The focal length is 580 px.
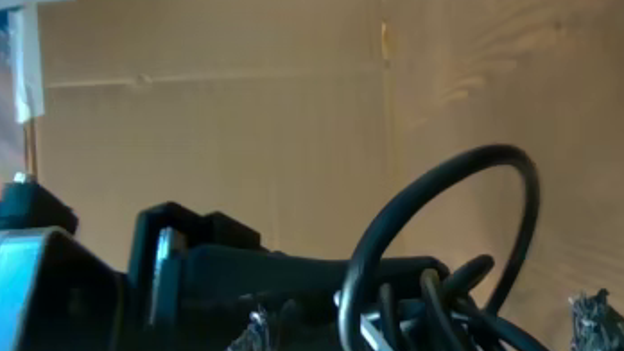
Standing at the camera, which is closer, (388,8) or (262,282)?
(262,282)

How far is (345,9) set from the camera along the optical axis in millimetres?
1028

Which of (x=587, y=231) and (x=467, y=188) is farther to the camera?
(x=467, y=188)

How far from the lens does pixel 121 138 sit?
1012 millimetres

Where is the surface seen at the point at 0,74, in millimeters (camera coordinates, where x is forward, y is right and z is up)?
(1009, -490, 164)

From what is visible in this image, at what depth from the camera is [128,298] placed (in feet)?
0.63

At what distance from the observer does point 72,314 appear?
0.501 feet

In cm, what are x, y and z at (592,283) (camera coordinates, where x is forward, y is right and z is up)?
(35.0, 17.8, -7.0)

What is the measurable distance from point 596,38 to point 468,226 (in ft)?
1.06

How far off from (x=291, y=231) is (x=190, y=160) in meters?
0.21

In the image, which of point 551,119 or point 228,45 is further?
point 228,45

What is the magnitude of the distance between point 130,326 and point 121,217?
85.2cm

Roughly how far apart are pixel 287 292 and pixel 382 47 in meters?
0.90

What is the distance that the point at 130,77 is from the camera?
3.329ft

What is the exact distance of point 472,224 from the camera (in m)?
0.60

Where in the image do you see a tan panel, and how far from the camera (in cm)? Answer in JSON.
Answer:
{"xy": [216, 65], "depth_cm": 101.9}

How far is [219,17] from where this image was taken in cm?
102.0

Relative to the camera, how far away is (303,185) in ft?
3.34
